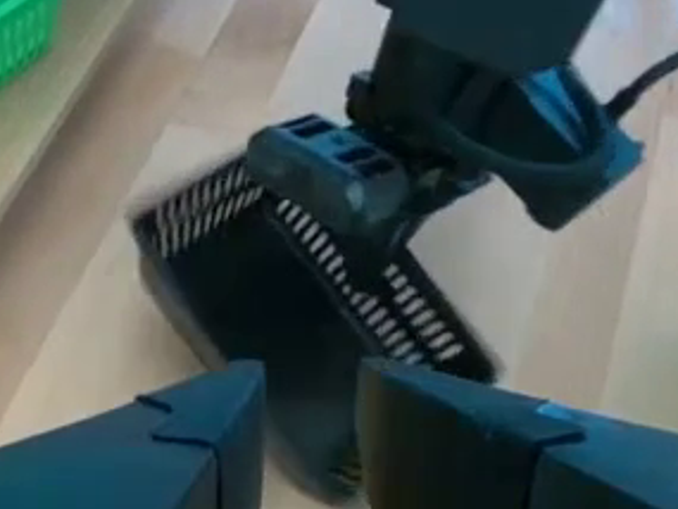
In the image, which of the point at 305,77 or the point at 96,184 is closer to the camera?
the point at 96,184

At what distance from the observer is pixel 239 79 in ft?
1.571

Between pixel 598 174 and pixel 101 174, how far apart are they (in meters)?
0.265

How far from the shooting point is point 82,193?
0.418 meters

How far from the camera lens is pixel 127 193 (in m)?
0.426

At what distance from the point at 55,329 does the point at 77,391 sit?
0.035 meters

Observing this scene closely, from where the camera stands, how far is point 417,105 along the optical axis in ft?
0.932

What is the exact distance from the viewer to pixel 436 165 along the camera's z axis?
0.303 metres

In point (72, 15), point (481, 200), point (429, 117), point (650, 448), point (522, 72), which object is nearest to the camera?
point (650, 448)

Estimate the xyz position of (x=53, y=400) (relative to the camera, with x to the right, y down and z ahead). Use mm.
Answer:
(-142, 73, 366)

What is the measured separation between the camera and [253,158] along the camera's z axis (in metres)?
0.293

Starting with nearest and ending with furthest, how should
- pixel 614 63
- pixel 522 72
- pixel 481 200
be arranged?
pixel 522 72 < pixel 481 200 < pixel 614 63

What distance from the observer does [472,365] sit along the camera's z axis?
1.203 feet

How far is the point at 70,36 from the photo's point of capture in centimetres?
41.2

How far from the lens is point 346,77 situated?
500mm

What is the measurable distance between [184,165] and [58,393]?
15.1cm

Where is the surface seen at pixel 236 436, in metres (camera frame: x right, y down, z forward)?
(-0.010, 0.018, 0.074)

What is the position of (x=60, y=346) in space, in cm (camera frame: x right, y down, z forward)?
(-14.3, 4.7, 37.9)

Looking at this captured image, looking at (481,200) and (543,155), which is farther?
(481,200)

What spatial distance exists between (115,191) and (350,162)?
195 mm

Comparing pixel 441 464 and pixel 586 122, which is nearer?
pixel 441 464

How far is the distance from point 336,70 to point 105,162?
0.162 metres

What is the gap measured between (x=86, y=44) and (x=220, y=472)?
1.301 ft
